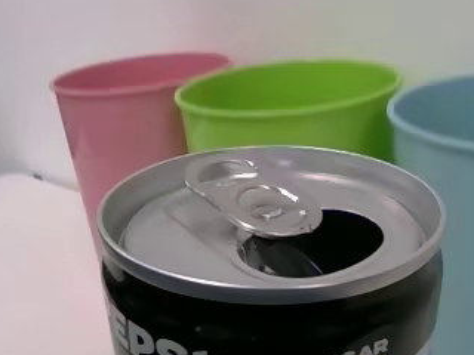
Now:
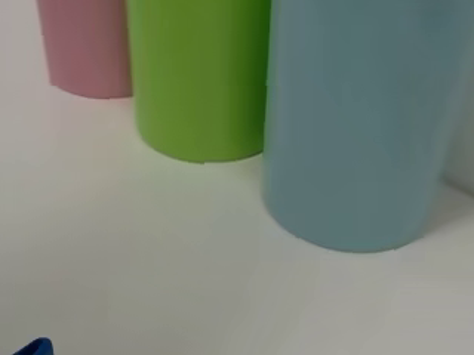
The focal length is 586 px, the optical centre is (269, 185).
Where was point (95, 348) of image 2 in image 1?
out of view
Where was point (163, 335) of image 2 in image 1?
out of view
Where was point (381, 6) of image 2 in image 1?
out of view
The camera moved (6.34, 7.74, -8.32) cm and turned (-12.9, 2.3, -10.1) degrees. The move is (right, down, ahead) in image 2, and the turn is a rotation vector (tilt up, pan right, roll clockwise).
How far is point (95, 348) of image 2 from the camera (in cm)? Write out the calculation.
Same point in image 1: out of view, so can't triangulate
Depth ≈ 37.0 cm
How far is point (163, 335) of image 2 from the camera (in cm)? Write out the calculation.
Same point in image 1: out of view, so can't triangulate
Depth ≈ 38.3 cm
